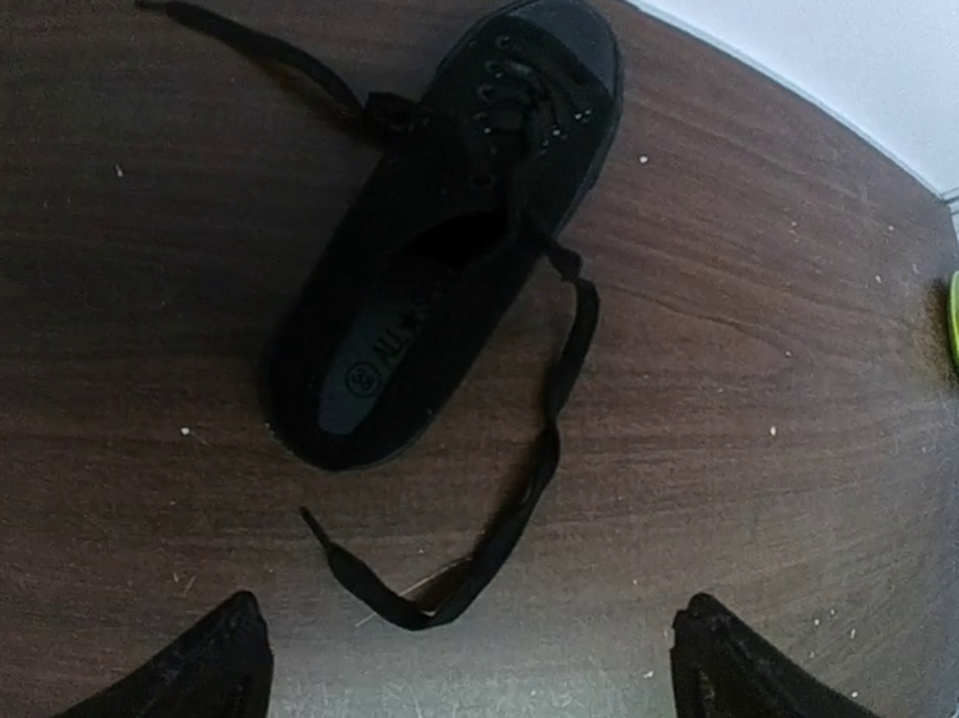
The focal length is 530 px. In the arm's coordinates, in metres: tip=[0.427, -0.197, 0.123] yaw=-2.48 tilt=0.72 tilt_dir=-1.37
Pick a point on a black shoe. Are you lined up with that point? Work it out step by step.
Black shoe: at (492, 160)
Going straight down, the gripper lands at: (367, 547)
Gap right in the image ≈ 0.033 m
Gap up in the image ≈ 0.143 m
Image right, in the arm's axes = (cos(yaw), sin(yaw)) = (cos(-2.48), sin(-2.48)) = (-0.789, -0.614)
Image up, in the arm's axes = (-sin(yaw), cos(yaw)) = (0.614, -0.789)
Move = gap right × image right + gap up × image up = 0.033 × (-0.789, -0.614) + 0.143 × (0.614, -0.789) = (0.062, -0.133) m
Target = tip + move = (0.427, -0.197) + (0.062, -0.133) = (0.489, -0.330) m
Length of the move = √(0.062² + (-0.133)²) = 0.147 m
Lined up (within 0.02 m)? 0.147 ≥ 0.02, so no
